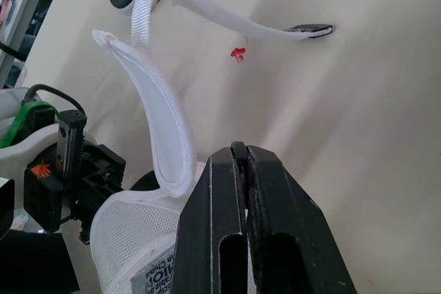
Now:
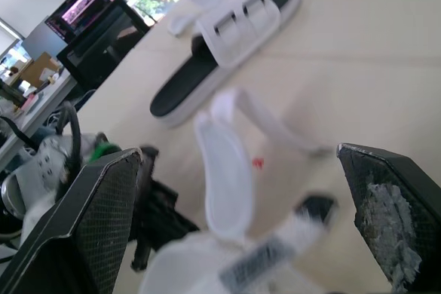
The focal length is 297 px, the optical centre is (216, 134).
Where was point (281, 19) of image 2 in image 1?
out of view
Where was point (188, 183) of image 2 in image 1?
hidden
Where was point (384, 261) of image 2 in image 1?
on the gripper
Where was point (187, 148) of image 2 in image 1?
[158, 43]
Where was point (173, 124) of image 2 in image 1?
hidden
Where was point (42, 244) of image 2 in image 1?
on the gripper
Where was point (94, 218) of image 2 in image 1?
on the gripper
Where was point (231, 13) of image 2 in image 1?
out of view
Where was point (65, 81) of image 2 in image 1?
out of view
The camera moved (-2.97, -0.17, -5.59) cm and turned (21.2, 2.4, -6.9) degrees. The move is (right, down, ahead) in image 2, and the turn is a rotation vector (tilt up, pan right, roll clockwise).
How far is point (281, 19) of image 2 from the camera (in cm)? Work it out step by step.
Match in image 1: out of view, so can't triangulate
Depth ≈ 37.7 cm
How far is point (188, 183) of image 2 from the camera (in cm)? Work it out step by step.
Match in image 1: hidden, so can't triangulate
Depth ≈ 31.5 cm
